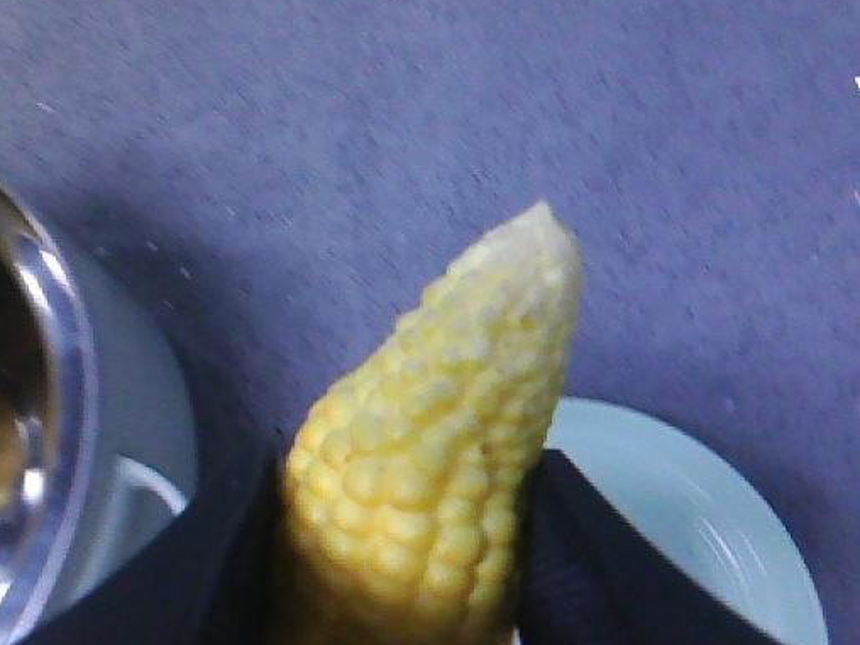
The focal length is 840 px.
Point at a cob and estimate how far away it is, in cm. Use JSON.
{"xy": [435, 413], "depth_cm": 10.1}
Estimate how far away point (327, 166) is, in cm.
43.5
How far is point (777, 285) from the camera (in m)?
0.411
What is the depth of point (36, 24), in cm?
46.7
